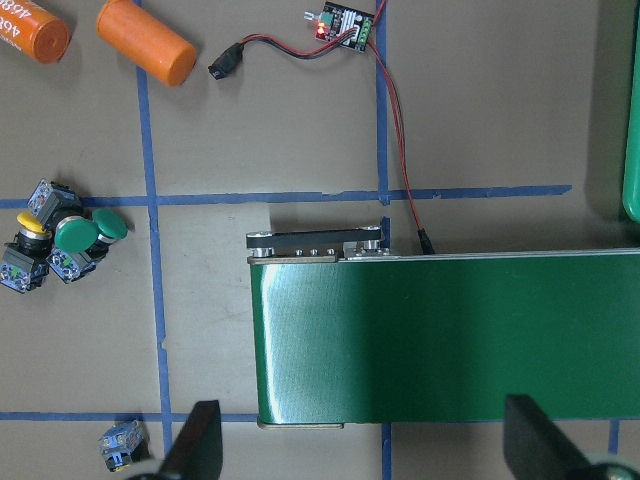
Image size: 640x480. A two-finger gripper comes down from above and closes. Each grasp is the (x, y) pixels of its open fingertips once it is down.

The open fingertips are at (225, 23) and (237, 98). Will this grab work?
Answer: Yes

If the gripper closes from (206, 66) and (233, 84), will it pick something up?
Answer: Yes

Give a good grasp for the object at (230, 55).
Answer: [[213, 55], [239, 73]]

